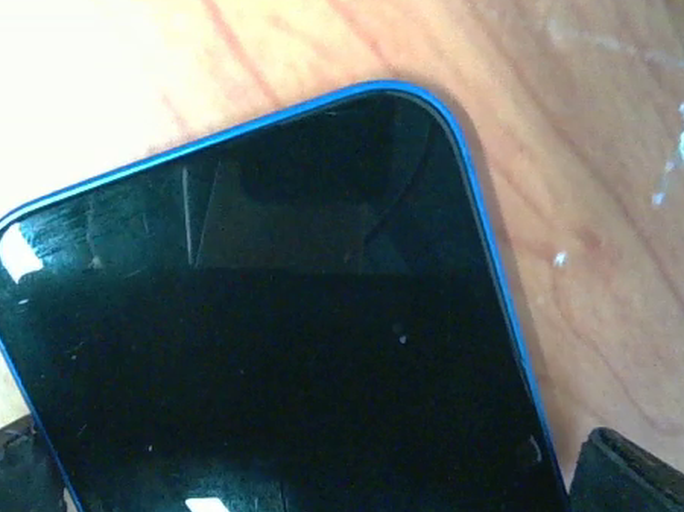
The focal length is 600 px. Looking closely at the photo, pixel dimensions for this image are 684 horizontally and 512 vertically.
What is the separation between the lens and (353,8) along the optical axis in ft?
0.271

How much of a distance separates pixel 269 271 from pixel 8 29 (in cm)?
5.0

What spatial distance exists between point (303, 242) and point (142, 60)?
0.035 meters

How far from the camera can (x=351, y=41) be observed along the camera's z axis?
84mm

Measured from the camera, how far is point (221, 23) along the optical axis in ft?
0.269

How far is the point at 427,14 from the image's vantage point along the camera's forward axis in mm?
84

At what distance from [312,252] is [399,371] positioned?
2.3cm

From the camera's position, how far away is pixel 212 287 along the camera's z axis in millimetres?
88

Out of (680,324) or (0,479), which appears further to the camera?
(680,324)

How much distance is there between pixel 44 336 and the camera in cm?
8.8

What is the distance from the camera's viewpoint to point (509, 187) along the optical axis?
0.296 ft

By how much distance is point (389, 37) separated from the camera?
0.084 metres

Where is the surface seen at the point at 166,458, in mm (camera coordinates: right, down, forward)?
(-28, 32, 94)

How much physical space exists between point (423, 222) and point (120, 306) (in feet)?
0.153

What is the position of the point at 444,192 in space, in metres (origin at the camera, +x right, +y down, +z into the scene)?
(0.015, -0.009, 0.087)

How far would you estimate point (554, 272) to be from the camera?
0.308 feet

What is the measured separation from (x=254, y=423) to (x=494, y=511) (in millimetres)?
42

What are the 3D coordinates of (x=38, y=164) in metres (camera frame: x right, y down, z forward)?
(-0.045, -0.013, 0.085)

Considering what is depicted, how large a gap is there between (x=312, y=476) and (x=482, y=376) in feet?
0.104
